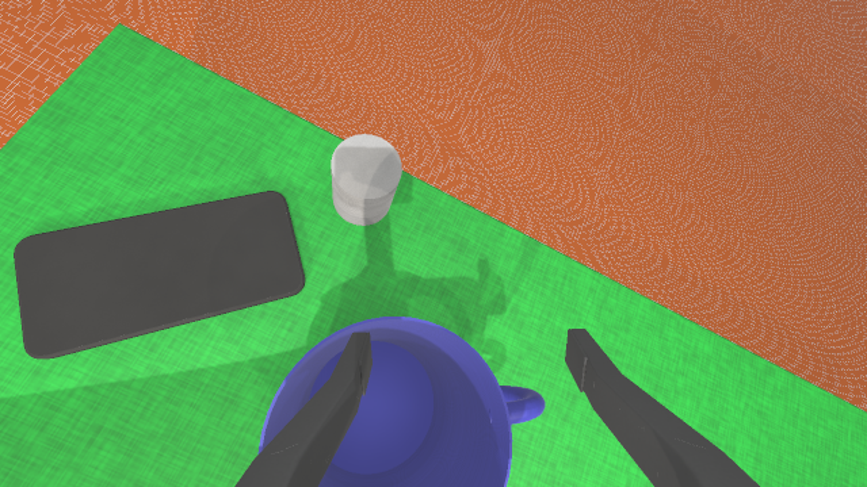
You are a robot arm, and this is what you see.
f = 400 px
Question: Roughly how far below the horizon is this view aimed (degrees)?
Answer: 71

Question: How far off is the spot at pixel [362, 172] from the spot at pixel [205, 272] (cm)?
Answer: 11.9

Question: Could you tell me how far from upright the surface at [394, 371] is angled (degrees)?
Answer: 90

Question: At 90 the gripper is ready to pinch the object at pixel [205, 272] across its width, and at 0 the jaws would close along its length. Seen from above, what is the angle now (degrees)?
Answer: 16

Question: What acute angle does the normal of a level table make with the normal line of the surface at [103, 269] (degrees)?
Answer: 0

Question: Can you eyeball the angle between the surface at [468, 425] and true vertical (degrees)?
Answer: 5

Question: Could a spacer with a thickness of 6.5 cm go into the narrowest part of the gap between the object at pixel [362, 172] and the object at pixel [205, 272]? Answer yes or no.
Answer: no

